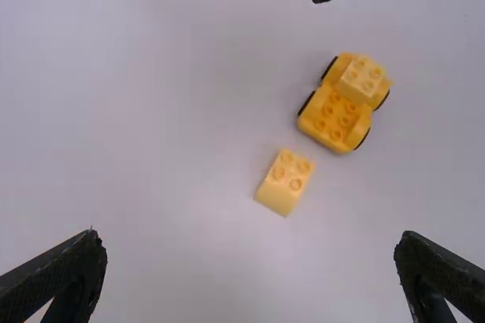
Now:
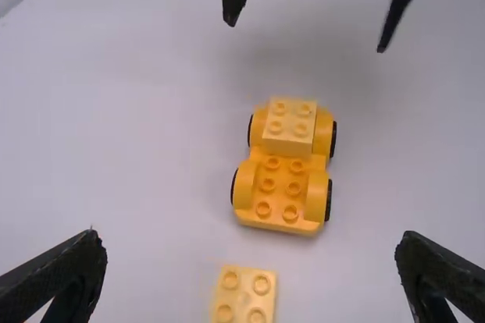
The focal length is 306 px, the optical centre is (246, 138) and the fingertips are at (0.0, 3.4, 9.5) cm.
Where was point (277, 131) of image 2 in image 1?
[352, 79]
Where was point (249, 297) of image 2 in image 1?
[295, 171]
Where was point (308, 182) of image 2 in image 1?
[357, 122]
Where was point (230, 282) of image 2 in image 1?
[286, 159]
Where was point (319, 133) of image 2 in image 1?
[378, 93]
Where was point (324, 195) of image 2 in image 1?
[362, 135]
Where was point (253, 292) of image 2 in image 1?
[298, 169]
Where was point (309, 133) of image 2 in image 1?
[372, 90]
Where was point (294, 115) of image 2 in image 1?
[368, 73]
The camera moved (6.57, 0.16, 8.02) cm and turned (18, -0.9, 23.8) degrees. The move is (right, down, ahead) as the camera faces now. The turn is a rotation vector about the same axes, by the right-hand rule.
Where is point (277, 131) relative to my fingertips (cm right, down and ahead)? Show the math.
Same point in image 1: (352, 79)
Lens distortion: small
With the camera's turn undone = (352, 79) rotated by (-18, 0.9, -23.8) degrees = (341, 135)
Disparity in x = 341 - 277 = 64 px
Pixels from centre = 341 - 246 = 95 px
Depth = (focal length × move right - pixels from centre × move ahead) / disparity = (306 × 6.57 - 95 × 8.02) / 64 = (2010.42 - 761.9) / 64 = 1248.52 / 64 = 19.5 cm
Right of the camera = (x - centre x) × depth / focal length = (277 - 246) × 19.5 / 306 = 2.0 cm
Down from the camera = (y - centre y) × depth / focal length = (131 - 138) × 19.5 / 306 = -0.4 cm
From the fingertips = (right, down, depth) - fingertips = (2.0, -0.4, 19.5) - (0.0, 3.4, 9.5) = (2.0, -3.8, 10.0) cm
If I closed now, would that point be between the fingertips? no
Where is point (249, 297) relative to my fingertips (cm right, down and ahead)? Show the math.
Same point in image 1: (295, 171)
Lens distortion: small
With the camera's turn undone = (295, 171) rotated by (-18, 0.9, -23.8) degrees = (334, 246)
Disparity in x = 334 - 249 = 85 px
Pixels from centre = 334 - 246 = 88 px
Depth = (focal length × move right - pixels from centre × move ahead) / disparity = (306 × 6.57 - 88 × 8.02) / 85 = (2010.42 - 705.76) / 85 = 1304.66 / 85 = 15.3 cm
Right of the camera = (x - centre x) × depth / focal length = (249 - 246) × 15.3 / 306 = 0.2 cm
Down from the camera = (y - centre y) × depth / focal length = (297 - 138) × 15.3 / 306 = 8.0 cm
From the fingertips = (right, down, depth) - fingertips = (0.2, 8.0, 15.3) - (0.0, 3.4, 9.5) = (0.2, 4.6, 5.8) cm
If I closed now, would that point be between the fingertips? no
